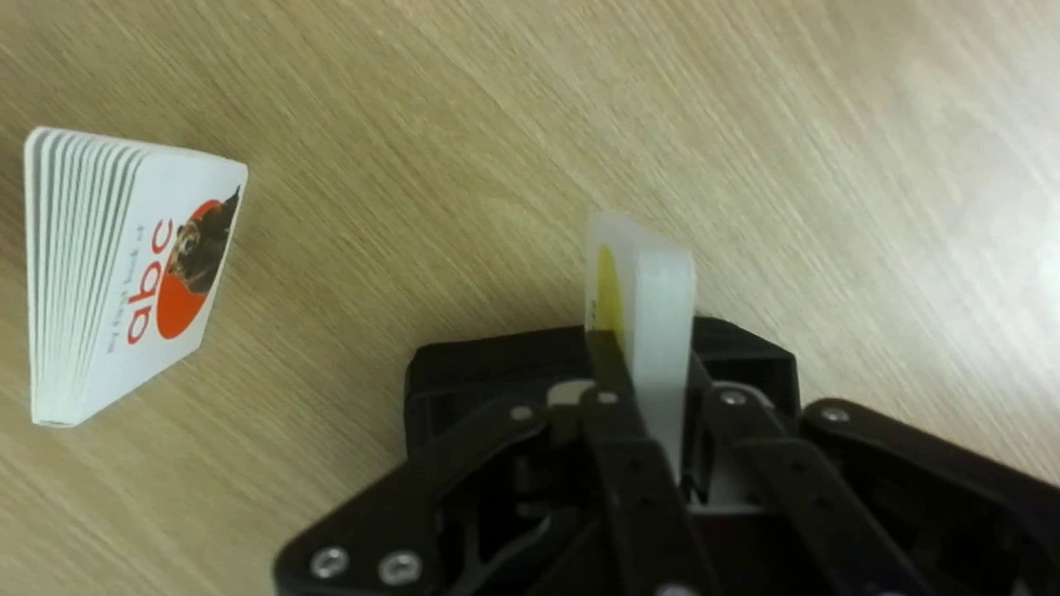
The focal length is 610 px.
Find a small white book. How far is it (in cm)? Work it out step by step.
Location: (134, 201)
Endpoints: (95, 413), (139, 142)
Size in pixels = √((139 - 95)² + (413 - 142)²) = 275 px
Physical size ≈ 8.9 cm
Distance from the camera = focal length · physical size / size in pixels = 610 · 8.9 / 275 = 19.7 cm
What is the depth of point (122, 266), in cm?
18.8
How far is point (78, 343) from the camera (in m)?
0.187
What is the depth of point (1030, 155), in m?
0.323
